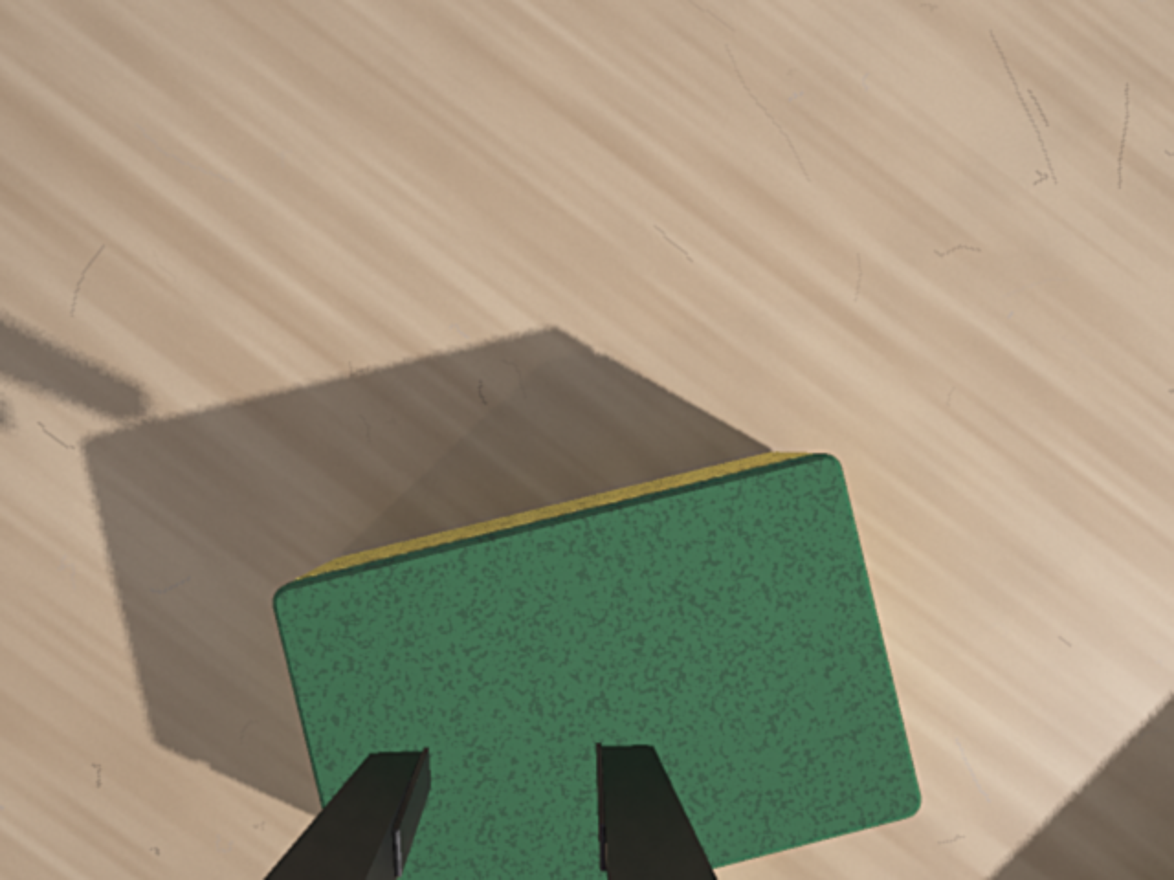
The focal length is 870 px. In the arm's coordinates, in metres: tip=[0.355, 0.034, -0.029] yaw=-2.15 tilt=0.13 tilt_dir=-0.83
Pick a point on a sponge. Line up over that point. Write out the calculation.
Sponge: at (611, 653)
Spot straight below the gripper: (522, 696)
Gap right in the picture ≈ 0.015 m
Gap up in the picture ≈ 0.006 m
Picture right, in the arm's axes = (cos(yaw), sin(yaw)) = (cos(-2.15), sin(-2.15)) = (-0.547, -0.837)
Picture up, in the arm's axes = (-sin(yaw), cos(yaw)) = (0.837, -0.547)
Move = gap right · picture right + gap up · picture up = 0.015 · (-0.547, -0.837) + 0.006 · (0.837, -0.547) = (-0.003, -0.016) m
New position = tip + move = (0.355, 0.034) + (-0.003, -0.016) = (0.352, 0.018) m
Length of the move = √((-0.003)² + (-0.016)²) = 0.016 m
Lined up to begin with (within 0.02 m)? 0.016 < 0.02, so yes
